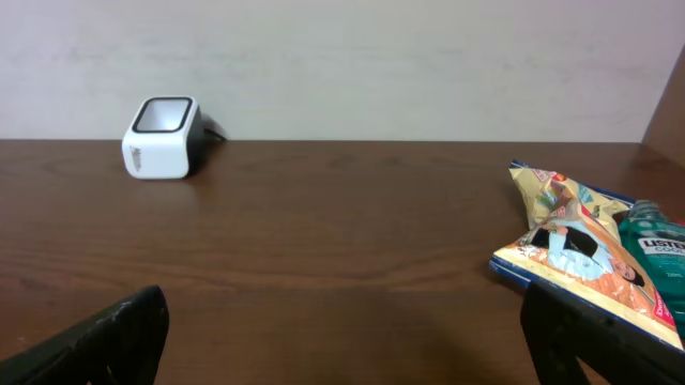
Measure how far the teal bottle at <653, 236> is from the gripper's fingertips.
Answer: about 40.0 cm
